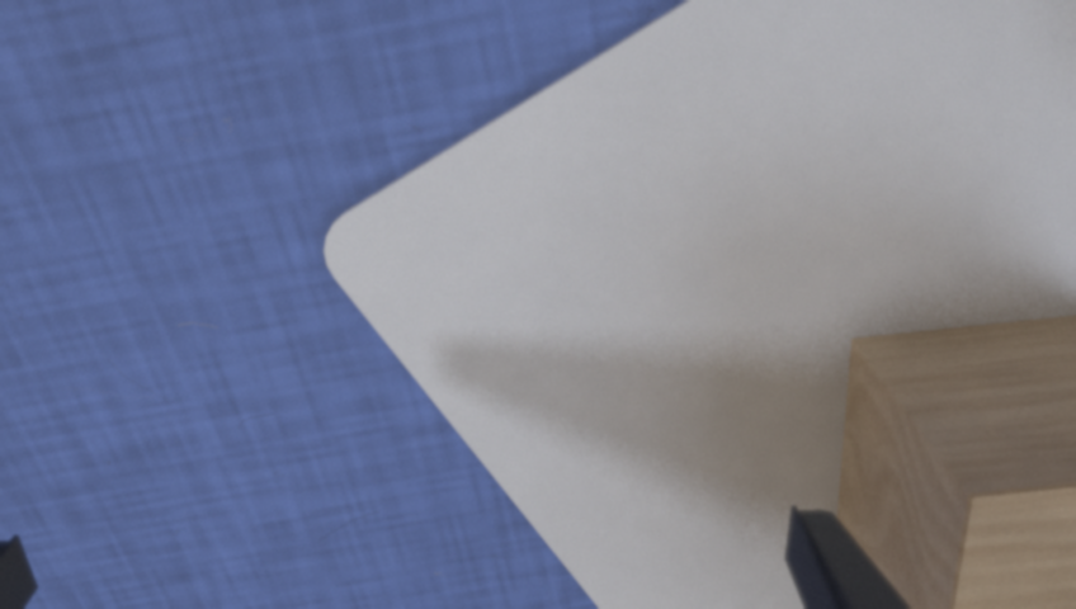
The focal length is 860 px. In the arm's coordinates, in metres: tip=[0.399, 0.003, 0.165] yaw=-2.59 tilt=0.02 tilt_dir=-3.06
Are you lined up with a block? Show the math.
Block: at (966, 463)
Spot straight below the gripper: (443, 290)
Gap right in the image ≈ 0.089 m
Gap up in the image ≈ -0.015 m
Image right, in the arm's axes = (cos(yaw), sin(yaw)) = (cos(-2.59), sin(-2.59)) = (-0.852, -0.524)
Image up, in the arm's axes = (-sin(yaw), cos(yaw)) = (0.524, -0.852)
Move = gap right × image right + gap up × image up = 0.089 × (-0.852, -0.524) + (-0.015) × (0.524, -0.852) = (-0.084, -0.034) m
New position = tip + move = (0.399, 0.003) + (-0.084, -0.034) = (0.315, -0.031) m
Distance to move = √((-0.084)² + (-0.034)²) = 0.091 m
Lined up (within 0.02 m)? 0.091 ≥ 0.02, so no
